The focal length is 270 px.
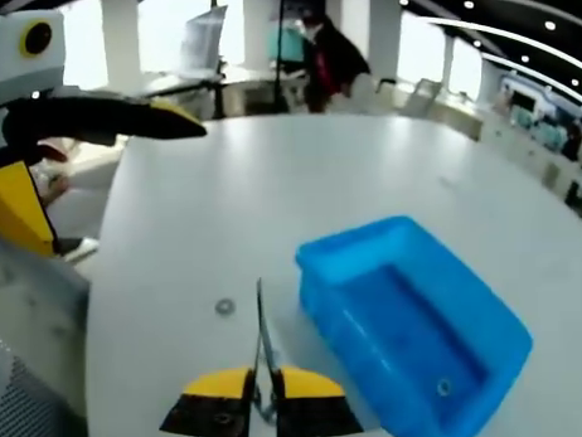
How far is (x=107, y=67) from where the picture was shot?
2.74m

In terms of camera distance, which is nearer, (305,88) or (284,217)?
(284,217)

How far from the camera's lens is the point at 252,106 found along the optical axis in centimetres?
263.7

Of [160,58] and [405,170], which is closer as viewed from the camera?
[405,170]

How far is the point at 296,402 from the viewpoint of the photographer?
0.07 metres

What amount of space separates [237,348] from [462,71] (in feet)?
21.11

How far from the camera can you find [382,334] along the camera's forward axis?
18.7 centimetres

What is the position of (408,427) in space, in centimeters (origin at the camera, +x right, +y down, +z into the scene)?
(7.0, 11.4, 10.5)

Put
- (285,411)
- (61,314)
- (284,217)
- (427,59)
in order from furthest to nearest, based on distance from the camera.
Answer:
(427,59), (284,217), (61,314), (285,411)

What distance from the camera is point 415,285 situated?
0.741 feet

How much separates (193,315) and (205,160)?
317mm

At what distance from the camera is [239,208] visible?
1.057 ft

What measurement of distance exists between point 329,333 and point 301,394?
0.342 feet

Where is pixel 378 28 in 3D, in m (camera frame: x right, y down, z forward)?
(1.312, -2.702, 2.952)

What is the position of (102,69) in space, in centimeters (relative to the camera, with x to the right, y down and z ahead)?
(-262.2, -224.9, 271.9)

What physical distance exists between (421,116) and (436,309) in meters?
1.74

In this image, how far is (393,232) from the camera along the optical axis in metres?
0.23

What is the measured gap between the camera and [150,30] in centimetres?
275.5

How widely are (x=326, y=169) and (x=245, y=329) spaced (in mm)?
314

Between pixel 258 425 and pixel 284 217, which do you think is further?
pixel 284 217

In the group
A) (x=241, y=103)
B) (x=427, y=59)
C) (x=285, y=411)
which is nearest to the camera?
(x=285, y=411)

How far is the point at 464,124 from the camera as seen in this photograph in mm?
2582

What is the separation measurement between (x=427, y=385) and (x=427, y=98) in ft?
5.98
